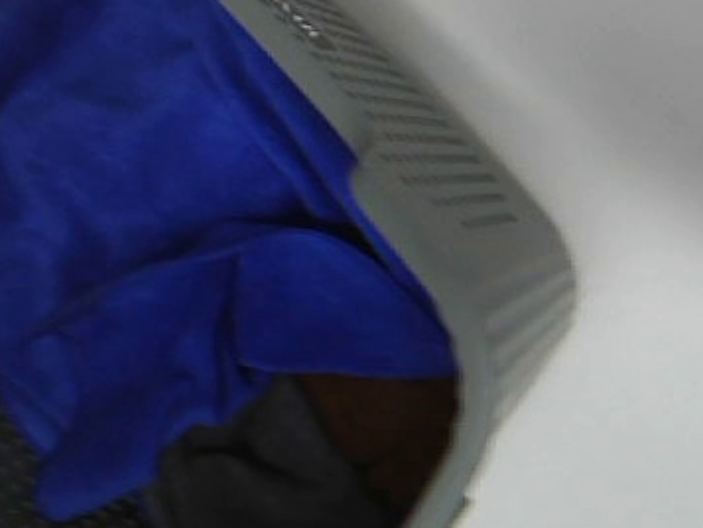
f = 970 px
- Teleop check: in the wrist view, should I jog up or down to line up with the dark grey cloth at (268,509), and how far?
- 22.8 cm down
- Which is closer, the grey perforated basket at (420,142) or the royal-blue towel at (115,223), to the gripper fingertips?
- The grey perforated basket
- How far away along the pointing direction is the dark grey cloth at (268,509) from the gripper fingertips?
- 24.4 cm
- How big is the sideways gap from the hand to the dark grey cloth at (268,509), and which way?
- 3.4 cm left
